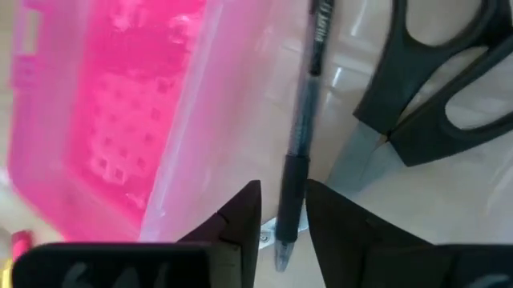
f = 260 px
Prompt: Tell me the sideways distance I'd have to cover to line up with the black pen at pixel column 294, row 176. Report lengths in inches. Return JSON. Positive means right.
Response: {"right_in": 0.2}

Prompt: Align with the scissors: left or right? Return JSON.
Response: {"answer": "right"}

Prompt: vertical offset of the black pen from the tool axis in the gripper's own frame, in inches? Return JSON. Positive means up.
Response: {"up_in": 0.1}

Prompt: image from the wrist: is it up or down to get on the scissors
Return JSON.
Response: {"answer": "up"}

